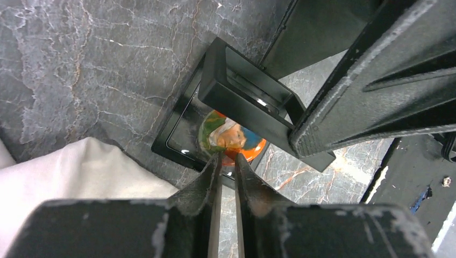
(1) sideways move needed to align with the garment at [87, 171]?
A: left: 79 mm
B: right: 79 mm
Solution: A: left: 79 mm
